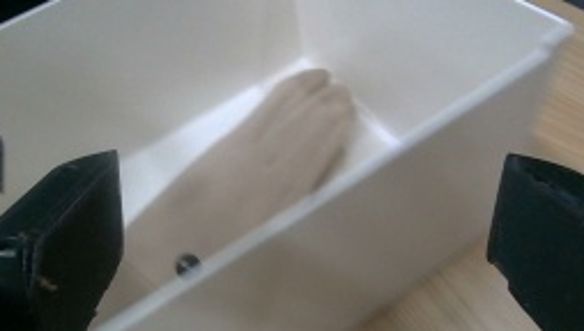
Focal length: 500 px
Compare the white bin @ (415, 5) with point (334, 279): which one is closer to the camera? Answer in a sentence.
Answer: It looks like point (334, 279) is nearer.
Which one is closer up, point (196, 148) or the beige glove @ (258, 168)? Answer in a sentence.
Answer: The beige glove @ (258, 168) is closer to the camera.
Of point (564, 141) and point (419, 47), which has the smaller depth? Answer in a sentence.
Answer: Point (419, 47) is nearer the lens.
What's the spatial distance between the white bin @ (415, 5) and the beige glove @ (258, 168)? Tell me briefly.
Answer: Just about 13.1 centimetres.
